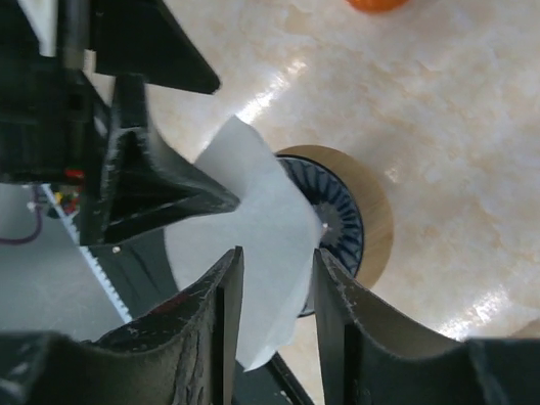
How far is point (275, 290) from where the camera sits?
21.3 cm

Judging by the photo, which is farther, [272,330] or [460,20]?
[460,20]

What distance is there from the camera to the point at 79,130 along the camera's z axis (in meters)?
0.178

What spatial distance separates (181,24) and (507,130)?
1.231ft

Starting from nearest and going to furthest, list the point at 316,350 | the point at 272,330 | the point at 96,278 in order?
the point at 272,330, the point at 316,350, the point at 96,278

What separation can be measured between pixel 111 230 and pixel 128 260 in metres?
0.323

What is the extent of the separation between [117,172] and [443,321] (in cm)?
34.8

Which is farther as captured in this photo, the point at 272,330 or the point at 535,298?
the point at 535,298

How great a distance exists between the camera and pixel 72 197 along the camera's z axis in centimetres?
53.4

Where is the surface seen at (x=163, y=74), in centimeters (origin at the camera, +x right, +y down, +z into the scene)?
(-6.7, -8.1, 25.5)

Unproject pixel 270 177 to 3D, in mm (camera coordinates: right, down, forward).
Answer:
(1, -13, 215)

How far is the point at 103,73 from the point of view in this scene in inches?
9.67

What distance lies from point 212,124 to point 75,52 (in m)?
0.322

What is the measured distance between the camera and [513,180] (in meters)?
0.358

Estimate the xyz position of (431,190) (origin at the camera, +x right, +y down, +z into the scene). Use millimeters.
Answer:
(158, -12, 384)

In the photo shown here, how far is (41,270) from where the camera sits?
0.555 m

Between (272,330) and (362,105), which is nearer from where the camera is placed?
(272,330)

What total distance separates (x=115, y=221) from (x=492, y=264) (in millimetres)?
335

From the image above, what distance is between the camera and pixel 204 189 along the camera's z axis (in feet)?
0.662

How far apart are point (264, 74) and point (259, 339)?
1.036 ft

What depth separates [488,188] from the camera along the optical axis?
1.201 ft

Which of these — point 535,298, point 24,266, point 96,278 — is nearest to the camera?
point 535,298

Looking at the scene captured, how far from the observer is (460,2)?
371 mm
